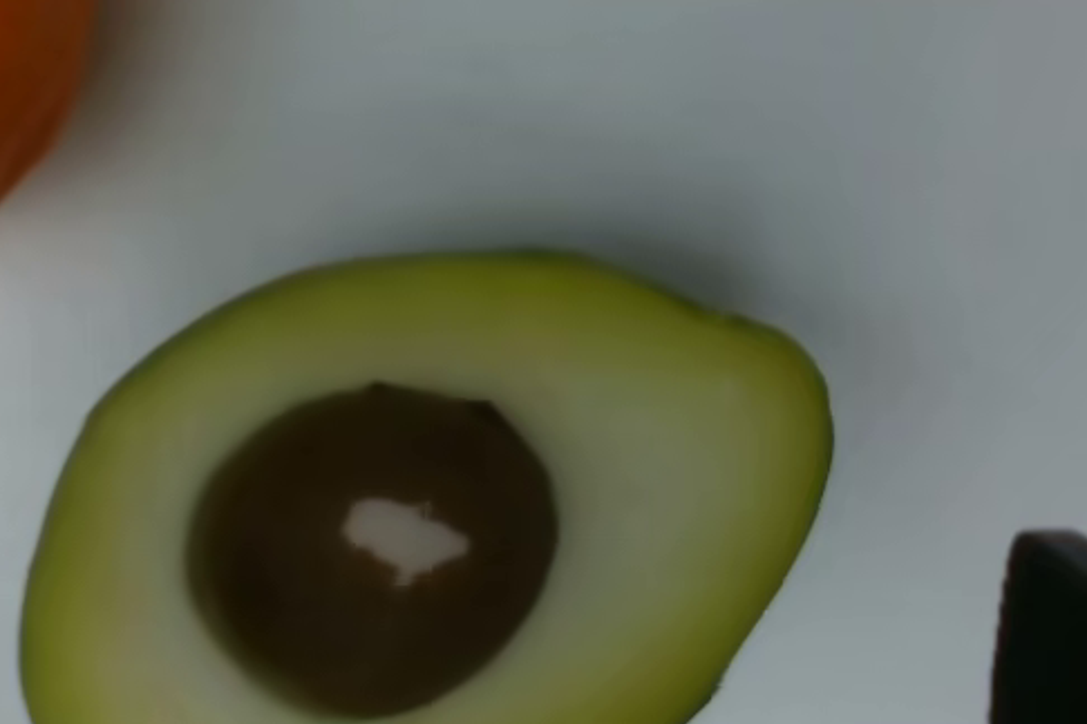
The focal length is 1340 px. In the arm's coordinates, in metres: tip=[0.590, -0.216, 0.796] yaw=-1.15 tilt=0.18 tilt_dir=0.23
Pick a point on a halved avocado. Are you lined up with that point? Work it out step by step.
Halved avocado: at (430, 528)
Where the gripper would land: (461, 517)
Error right in the image: about -0.003 m
Error up in the image: about -0.002 m
Image right, in the arm's axes = (cos(yaw), sin(yaw)) = (cos(-1.15), sin(-1.15)) = (0.408, -0.913)
Image up, in the arm's axes = (-sin(yaw), cos(yaw)) = (0.913, 0.408)
Move = error right * image right + error up * image up = -0.003 * (0.408, -0.913) + (-0.002) * (0.913, 0.408) = (-0.003, 0.002) m
New position = tip + move = (0.590, -0.216) + (-0.003, 0.002) = (0.587, -0.214) m
Length of the move = sqrt((-0.003)^2 + 0.002^2) = 0.004 m
Lined up (within 0.02 m)? 0.004 < 0.02, so yes
